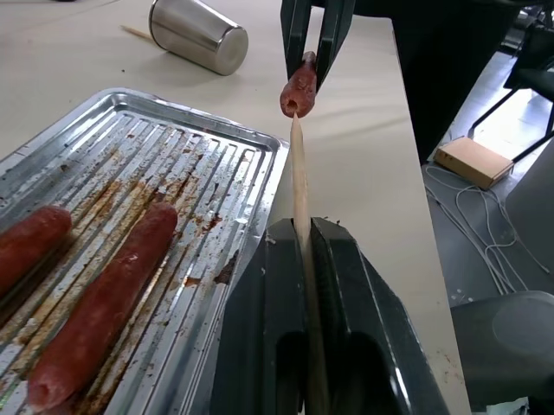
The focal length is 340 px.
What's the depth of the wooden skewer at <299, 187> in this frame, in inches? 4.2
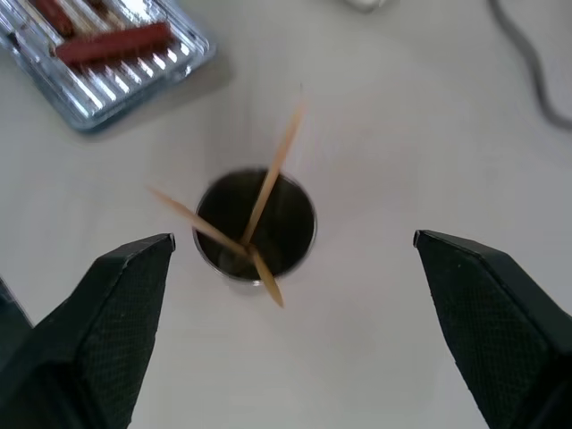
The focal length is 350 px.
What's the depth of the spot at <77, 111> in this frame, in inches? 11.9
